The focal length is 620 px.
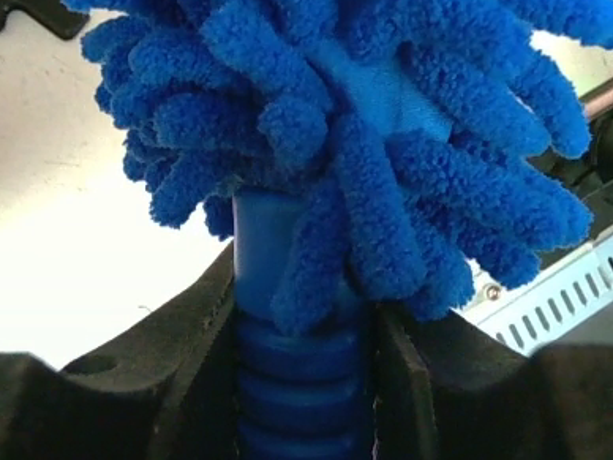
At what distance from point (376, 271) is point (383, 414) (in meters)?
0.028

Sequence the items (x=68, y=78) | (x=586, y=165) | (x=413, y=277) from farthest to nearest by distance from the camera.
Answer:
(x=586, y=165)
(x=68, y=78)
(x=413, y=277)

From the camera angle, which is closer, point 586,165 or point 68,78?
point 68,78

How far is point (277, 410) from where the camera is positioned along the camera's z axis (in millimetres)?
96

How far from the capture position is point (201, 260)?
1.227 ft

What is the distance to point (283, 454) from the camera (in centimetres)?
9.7

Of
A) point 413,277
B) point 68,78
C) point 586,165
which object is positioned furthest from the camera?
point 586,165

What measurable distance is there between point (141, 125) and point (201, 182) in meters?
0.013

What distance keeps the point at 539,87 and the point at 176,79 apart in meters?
0.053

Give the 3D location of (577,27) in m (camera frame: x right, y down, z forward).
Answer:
(0.035, -0.026, 0.078)

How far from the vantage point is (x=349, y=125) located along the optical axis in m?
0.086

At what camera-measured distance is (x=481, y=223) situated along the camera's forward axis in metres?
0.088

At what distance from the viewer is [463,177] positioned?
3.39 inches

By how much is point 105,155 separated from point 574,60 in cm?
31.5

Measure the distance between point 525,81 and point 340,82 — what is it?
26 mm

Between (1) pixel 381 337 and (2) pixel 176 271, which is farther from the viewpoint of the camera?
(2) pixel 176 271

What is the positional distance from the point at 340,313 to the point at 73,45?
0.313m

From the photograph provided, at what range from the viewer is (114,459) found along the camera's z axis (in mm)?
51

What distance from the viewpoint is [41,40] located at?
346 mm

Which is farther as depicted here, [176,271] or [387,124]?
[176,271]

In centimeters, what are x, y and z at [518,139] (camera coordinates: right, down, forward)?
(3.0, -1.3, 8.7)

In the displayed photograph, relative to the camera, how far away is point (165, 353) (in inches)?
3.23

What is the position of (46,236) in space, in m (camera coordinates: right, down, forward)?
(-0.148, 0.003, 0.355)
